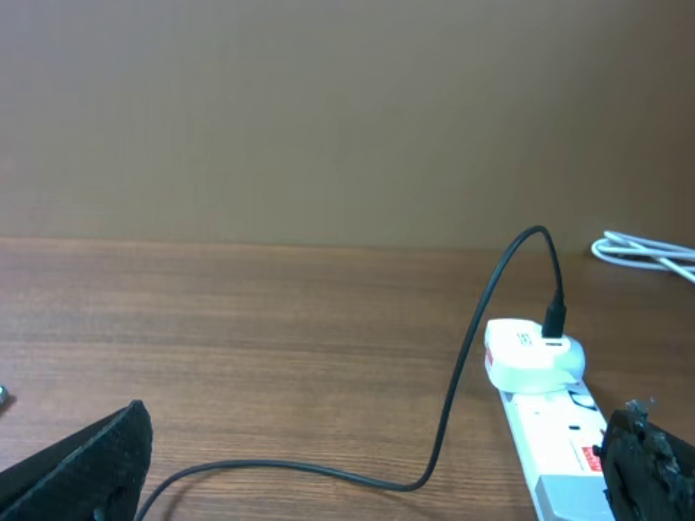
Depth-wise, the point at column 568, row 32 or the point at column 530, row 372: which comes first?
the point at column 530, row 372
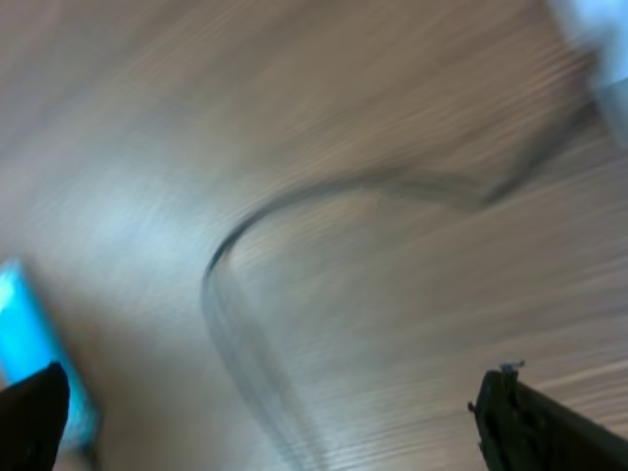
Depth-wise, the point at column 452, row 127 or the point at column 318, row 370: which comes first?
the point at column 452, row 127
